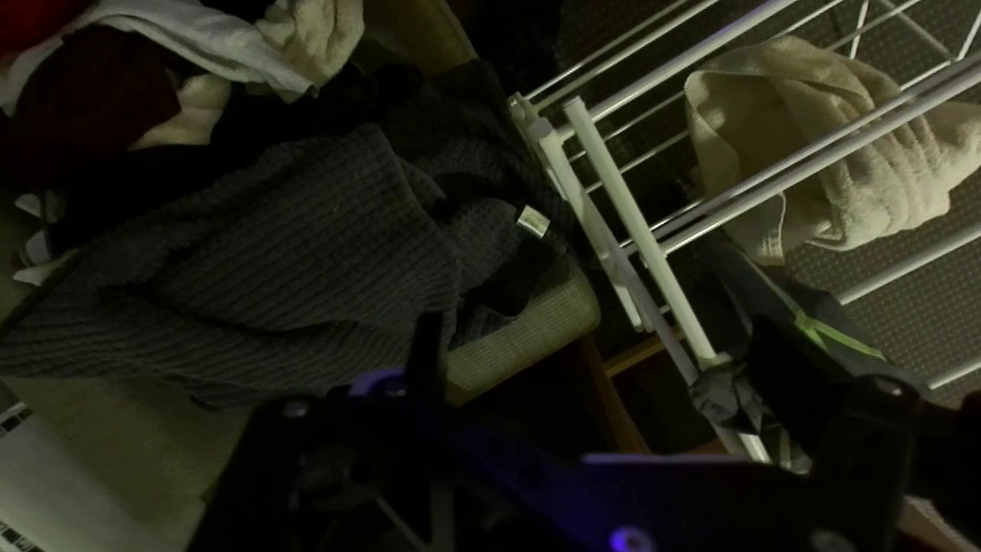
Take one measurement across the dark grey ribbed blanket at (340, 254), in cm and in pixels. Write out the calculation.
Physical size: about 69.5 cm
Opposite edges: (17, 376), (542, 179)
Apparent size = sqrt((542 - 17)^2 + (376 - 179)^2) = 561 px
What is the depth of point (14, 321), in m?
0.555
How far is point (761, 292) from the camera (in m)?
0.458
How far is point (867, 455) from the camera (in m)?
0.089
